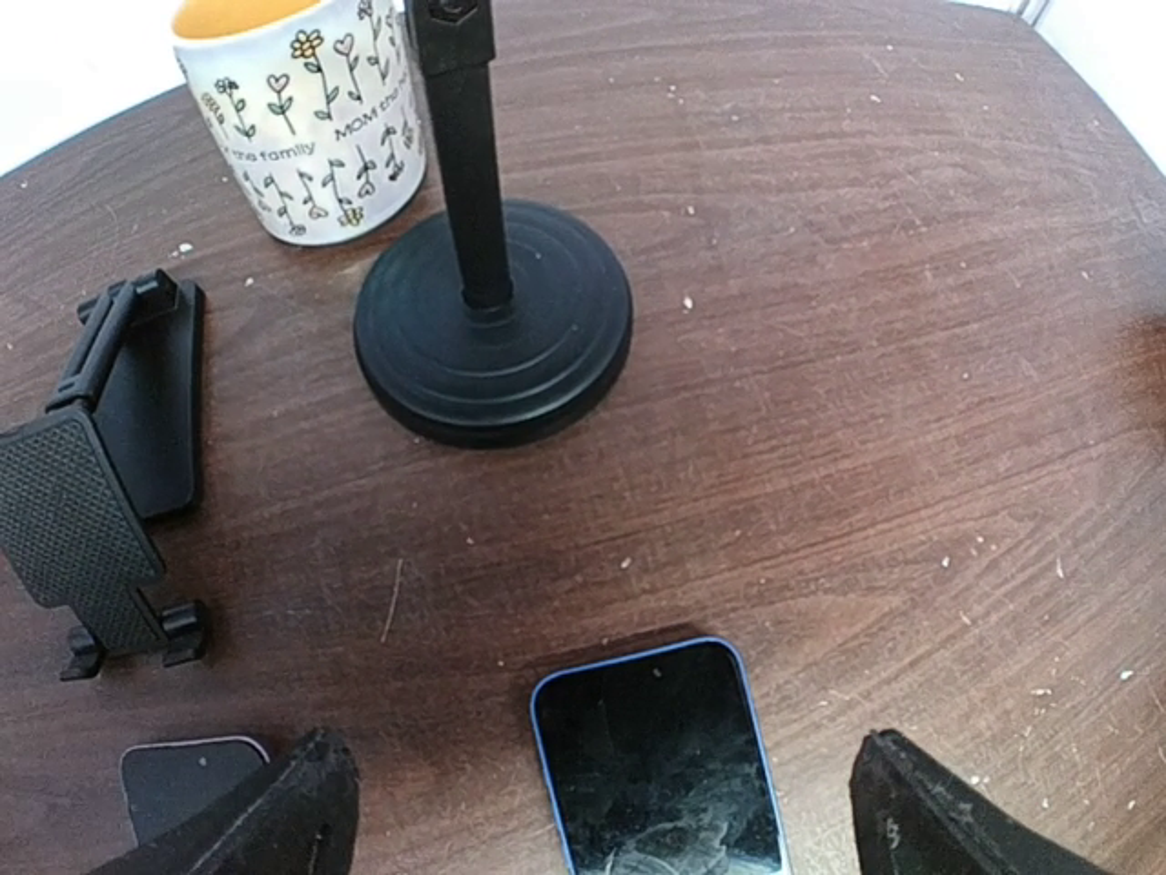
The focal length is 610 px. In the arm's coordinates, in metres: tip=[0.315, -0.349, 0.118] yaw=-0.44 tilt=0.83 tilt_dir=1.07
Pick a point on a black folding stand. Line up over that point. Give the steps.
Black folding stand: pixel (106, 463)
Where the gripper would land: (584, 739)
Gap right in the picture ≈ -0.153 m
Gap up in the picture ≈ 0.068 m
Picture right, in the arm's axes = (cos(yaw), sin(yaw)) = (cos(-0.44), sin(-0.44)) = (0.905, -0.426)
Picture up, in the arm's axes = (-sin(yaw), cos(yaw)) = (0.426, 0.905)
Move = gap right * picture right + gap up * picture up = -0.153 * (0.905, -0.426) + 0.068 * (0.426, 0.905) = (-0.109, 0.127) m
Target = tip + move = (0.315, -0.349) + (-0.109, 0.127) = (0.206, -0.222) m
Distance to move = sqrt((-0.109)^2 + 0.127^2) = 0.167 m
Already lined up (within 0.02 m)? 0.167 >= 0.02, so no
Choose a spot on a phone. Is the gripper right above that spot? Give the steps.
Phone: pixel (649, 737)
Where the gripper would land: (584, 739)
Gap right in the picture ≈ 0.022 m
Gap up in the picture ≈ 0.001 m
Picture right, in the arm's axes = (cos(yaw), sin(yaw)) = (cos(-0.44), sin(-0.44)) = (0.905, -0.426)
Picture up, in the arm's axes = (-sin(yaw), cos(yaw)) = (0.426, 0.905)
Move = gap right * picture right + gap up * picture up = 0.022 * (0.905, -0.426) + 0.001 * (0.426, 0.905) = (0.020, -0.008) m
Target = tip + move = (0.315, -0.349) + (0.020, -0.008) = (0.335, -0.357) m
Distance to move = sqrt(0.020^2 + (-0.008)^2) = 0.022 m
Lined up (within 0.02 m)? 0.022 >= 0.02, so no
